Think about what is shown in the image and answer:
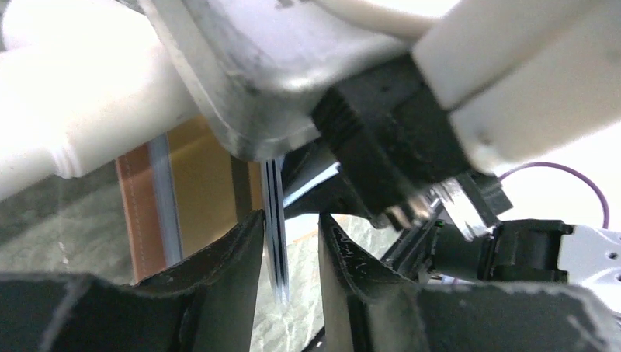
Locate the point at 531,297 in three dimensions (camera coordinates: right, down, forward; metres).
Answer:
(0.022, 0.012, 0.033)

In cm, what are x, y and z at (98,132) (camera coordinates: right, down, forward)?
(-5.3, -1.1, 8.1)

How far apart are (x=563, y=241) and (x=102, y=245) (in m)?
0.368

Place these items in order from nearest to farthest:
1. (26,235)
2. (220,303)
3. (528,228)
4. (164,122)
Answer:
(220,303), (164,122), (26,235), (528,228)

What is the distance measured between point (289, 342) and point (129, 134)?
0.664 feet

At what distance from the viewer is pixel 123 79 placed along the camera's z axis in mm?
83

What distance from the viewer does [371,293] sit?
0.047m

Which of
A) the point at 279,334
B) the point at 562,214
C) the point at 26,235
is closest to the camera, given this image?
the point at 26,235

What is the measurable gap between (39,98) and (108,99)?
1.4 cm

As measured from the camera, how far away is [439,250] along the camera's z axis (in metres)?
0.393

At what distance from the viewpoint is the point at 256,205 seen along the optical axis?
7.91 inches

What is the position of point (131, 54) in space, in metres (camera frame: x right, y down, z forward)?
(-0.046, -0.031, 0.085)

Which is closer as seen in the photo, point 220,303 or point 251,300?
point 220,303

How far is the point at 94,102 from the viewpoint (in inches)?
3.11

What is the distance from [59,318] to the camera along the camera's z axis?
0.031 meters

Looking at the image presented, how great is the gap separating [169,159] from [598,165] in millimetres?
618

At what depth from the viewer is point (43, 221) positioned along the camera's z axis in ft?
0.405

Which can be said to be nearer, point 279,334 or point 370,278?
point 370,278

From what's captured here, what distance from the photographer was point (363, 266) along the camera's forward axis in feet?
0.269

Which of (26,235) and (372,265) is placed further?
(26,235)

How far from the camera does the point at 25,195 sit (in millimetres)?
118

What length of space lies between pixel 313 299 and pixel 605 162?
519 mm

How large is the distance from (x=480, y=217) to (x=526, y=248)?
0.984ft
